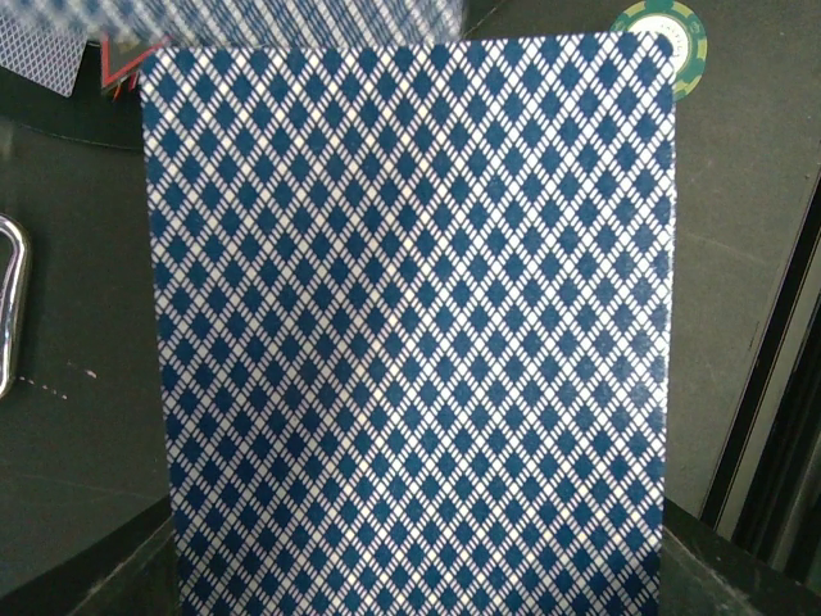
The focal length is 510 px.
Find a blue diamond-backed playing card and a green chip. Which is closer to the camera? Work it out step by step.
Blue diamond-backed playing card: pixel (411, 334), depth ≈ 6.1 cm
Green chip: pixel (689, 46), depth ≈ 20.1 cm
Comparison: 6.1 < 20.1
Closer: blue diamond-backed playing card
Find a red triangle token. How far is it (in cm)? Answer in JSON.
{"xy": [122, 63], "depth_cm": 24.8}
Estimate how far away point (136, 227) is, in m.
0.262
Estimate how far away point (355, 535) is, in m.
0.064
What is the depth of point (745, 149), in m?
0.224
